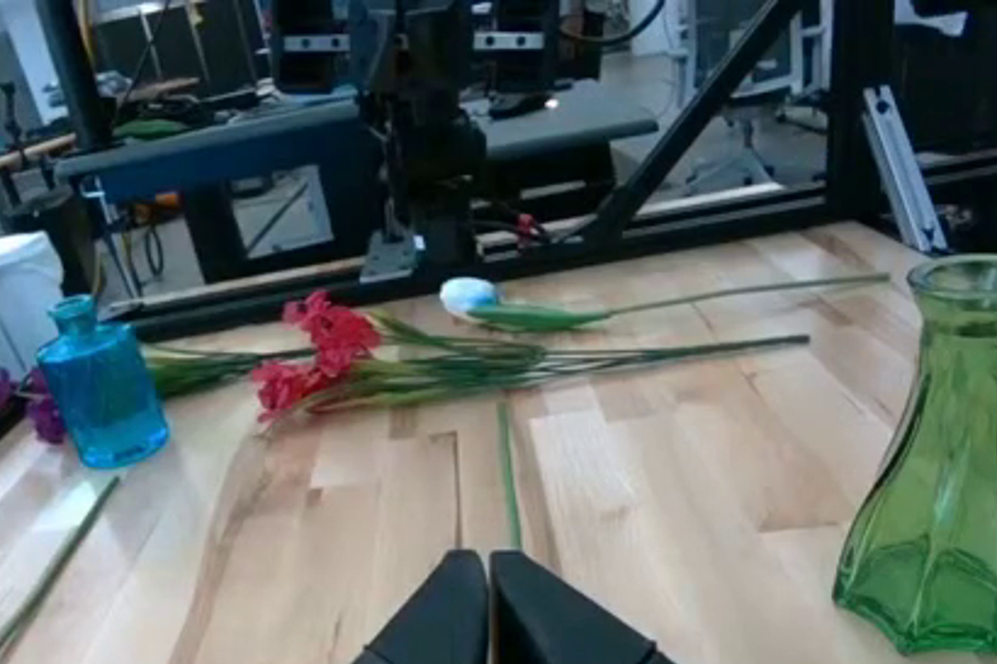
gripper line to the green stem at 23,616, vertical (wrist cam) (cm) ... down 16.0
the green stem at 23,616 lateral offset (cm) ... left 20.8
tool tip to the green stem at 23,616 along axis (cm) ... 24.3
